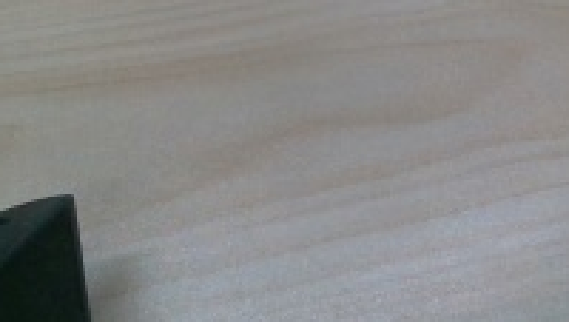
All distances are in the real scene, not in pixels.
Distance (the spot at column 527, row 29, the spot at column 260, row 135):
59mm
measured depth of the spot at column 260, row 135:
114mm
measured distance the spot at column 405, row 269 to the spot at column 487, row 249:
14mm
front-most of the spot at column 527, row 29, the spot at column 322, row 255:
the spot at column 322, row 255
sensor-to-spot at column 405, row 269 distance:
100mm
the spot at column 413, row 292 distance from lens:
98mm
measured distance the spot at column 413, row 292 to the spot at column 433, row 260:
6mm
